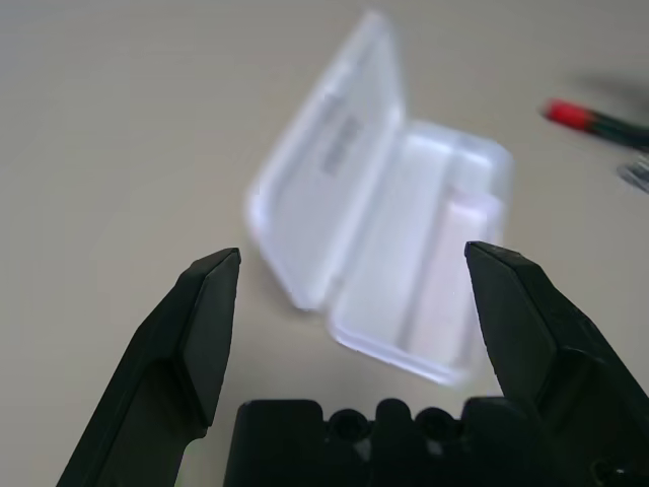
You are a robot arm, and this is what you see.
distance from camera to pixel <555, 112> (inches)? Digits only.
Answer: 14.1
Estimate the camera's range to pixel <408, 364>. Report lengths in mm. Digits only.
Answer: 220
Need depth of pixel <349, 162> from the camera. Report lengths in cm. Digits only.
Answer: 25.4
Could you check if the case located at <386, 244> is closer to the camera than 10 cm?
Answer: no
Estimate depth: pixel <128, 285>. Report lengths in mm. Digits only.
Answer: 239
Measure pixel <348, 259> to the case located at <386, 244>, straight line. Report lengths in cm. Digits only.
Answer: 3.0
